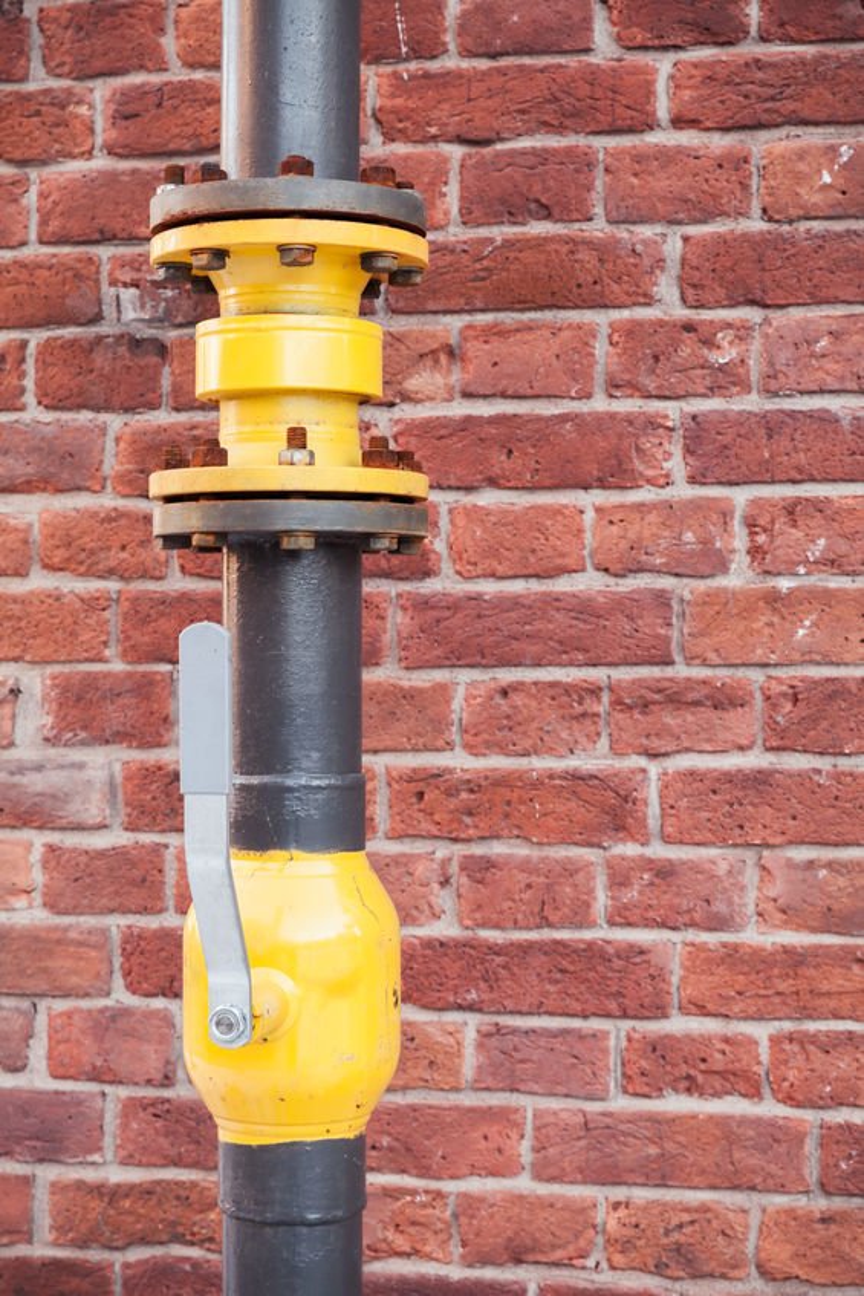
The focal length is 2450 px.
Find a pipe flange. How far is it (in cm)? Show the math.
Position in the image: (288, 201)
Endpoints: (150, 204), (422, 204)
Apparent size = 422 - 150 = 272 px
True size: about 20.2 cm
Depth = focal length * true size / apparent size = 2450 * 20.2 / 272 = 181.9 cm
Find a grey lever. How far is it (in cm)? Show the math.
Position in the image: (211, 827)
Endpoints: (199, 625), (230, 1047)
Apparent size = sqrt((230 - 199)^2 + (1047 - 625)^2) = 423 px
True size: about 30.4 cm
Depth = focal length * true size / apparent size = 2450 * 30.4 / 423 = 176.1 cm
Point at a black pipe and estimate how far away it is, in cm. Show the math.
Position in the image: (295, 695)
Endpoints: (292, 551), (298, 848)
Apparent size = sqrt((298 - 292)^2 + (848 - 551)^2) = 297 px
True size: about 22.6 cm
Depth = focal length * true size / apparent size = 2450 * 22.6 / 297 = 186.4 cm
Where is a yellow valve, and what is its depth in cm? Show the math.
Position in the image: (303, 1001)
Endpoints: (279, 1142), (328, 857)
Apparent size = sqrt((328 - 279)^2 + (1142 - 857)^2) = 289 px
True size: about 21.8 cm
Depth = focal length * true size / apparent size = 2450 * 21.8 / 289 = 184.8 cm
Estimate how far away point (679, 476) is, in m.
2.47
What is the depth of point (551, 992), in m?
2.49
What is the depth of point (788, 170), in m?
2.45
